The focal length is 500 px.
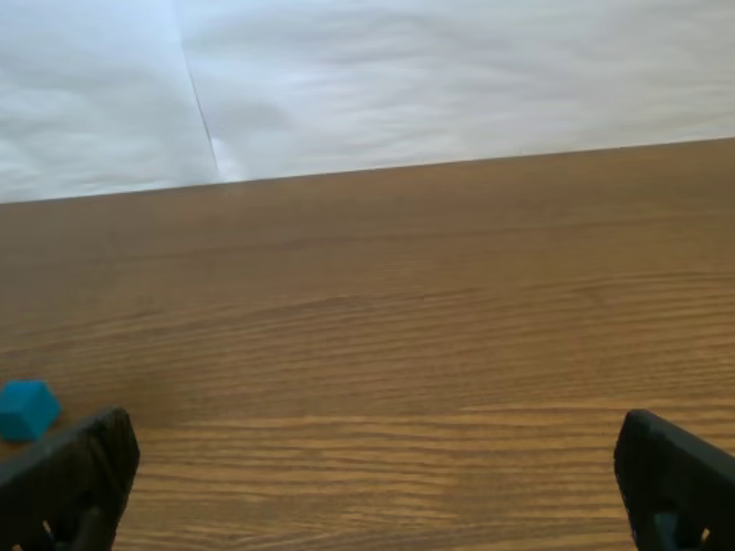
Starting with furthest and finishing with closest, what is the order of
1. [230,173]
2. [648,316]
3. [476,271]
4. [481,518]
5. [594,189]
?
1. [230,173]
2. [594,189]
3. [476,271]
4. [648,316]
5. [481,518]

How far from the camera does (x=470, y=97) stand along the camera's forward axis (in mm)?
572

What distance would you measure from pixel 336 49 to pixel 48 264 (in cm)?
37.7

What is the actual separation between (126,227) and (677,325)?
542mm

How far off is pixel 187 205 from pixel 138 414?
0.321 m

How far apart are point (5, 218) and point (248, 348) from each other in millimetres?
460

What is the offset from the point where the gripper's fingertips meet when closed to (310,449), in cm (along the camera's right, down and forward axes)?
(-3.5, 7.0, 19.2)

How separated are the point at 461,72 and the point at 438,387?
386 mm

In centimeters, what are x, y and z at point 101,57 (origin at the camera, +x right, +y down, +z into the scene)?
(-29.7, -24.4, 56.3)

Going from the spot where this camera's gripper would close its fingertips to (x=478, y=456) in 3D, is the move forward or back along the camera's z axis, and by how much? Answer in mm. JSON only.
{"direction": "forward", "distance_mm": 175}

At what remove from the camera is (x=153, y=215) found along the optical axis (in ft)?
1.918

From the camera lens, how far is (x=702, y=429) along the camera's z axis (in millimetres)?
271

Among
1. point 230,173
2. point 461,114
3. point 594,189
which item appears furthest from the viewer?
point 230,173

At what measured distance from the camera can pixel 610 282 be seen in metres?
0.389

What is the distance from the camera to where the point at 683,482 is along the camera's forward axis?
0.075m

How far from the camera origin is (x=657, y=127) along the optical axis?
0.586 metres

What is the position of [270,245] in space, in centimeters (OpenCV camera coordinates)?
(-9.5, -2.9, 49.4)

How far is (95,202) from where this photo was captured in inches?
24.94

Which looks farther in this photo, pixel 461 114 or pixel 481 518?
pixel 461 114

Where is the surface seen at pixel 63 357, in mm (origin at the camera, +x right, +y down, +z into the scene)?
(-236, 64, 389)

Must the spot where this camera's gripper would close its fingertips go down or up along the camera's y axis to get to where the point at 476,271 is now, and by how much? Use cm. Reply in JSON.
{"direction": "up", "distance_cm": 3.5}

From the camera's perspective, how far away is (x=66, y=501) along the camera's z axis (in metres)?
0.080

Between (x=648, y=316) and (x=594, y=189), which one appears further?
(x=594, y=189)

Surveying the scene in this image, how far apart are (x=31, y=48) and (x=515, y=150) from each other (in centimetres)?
56.5

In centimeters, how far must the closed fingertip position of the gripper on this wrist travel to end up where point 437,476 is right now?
18.8

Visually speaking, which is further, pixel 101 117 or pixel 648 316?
pixel 101 117

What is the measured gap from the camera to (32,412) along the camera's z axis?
32.1 centimetres
